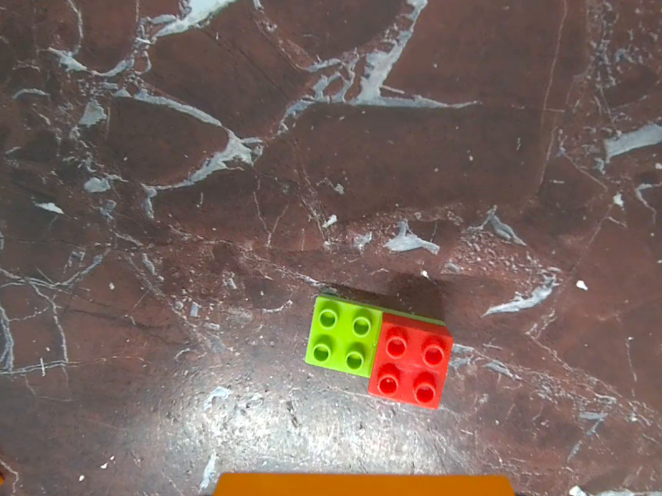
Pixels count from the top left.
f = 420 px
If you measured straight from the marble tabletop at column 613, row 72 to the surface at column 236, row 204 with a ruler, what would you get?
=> approx 18 cm
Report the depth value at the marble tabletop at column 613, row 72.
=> It's 19 cm away.
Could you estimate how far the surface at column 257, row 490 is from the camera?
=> The depth is 9 cm.
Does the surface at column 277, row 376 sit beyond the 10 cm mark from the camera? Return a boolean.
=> true
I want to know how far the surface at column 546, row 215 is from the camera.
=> Around 19 cm.
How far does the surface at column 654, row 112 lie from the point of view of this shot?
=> 19 cm.
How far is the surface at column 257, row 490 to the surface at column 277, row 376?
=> Roughly 13 cm.
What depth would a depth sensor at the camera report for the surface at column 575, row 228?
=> It's 19 cm away.
